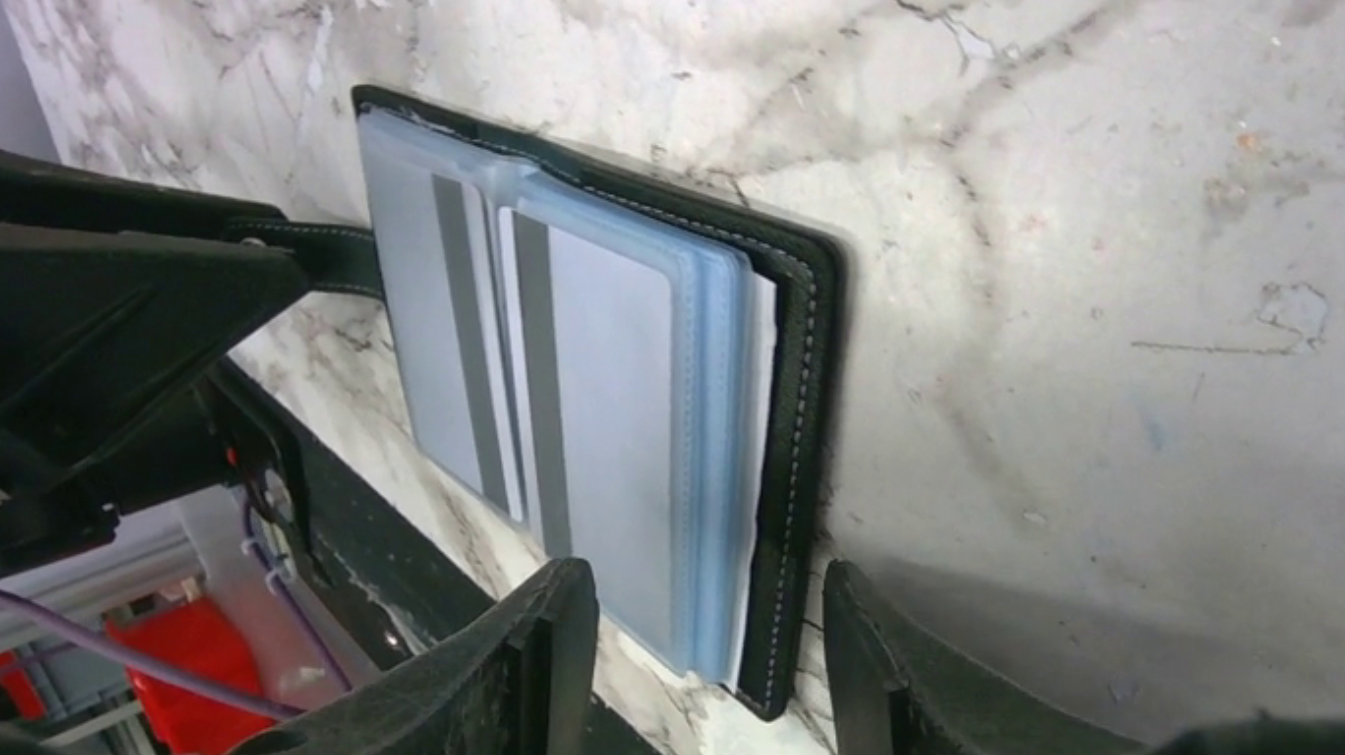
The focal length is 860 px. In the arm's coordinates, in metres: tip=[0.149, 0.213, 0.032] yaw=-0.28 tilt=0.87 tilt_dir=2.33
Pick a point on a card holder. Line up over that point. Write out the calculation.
Card holder: pixel (647, 315)
Where the gripper would land: (763, 546)
Error right in the picture ≈ -0.021 m
Error up in the picture ≈ 0.041 m
Picture right, in the arm's axes = (cos(yaw), sin(yaw)) = (cos(-0.28), sin(-0.28)) = (0.961, -0.276)
Picture up, in the arm's axes = (-sin(yaw), cos(yaw)) = (0.276, 0.961)
Move = error right × picture right + error up × picture up = -0.021 × (0.961, -0.276) + 0.041 × (0.276, 0.961) = (-0.009, 0.045) m
New position = tip + move = (0.149, 0.213) + (-0.009, 0.045) = (0.140, 0.258) m
Distance to move = √((-0.009)² + 0.045²) = 0.046 m
Lined up before moving (within 0.02 m)? 0.046 ≥ 0.02, so no
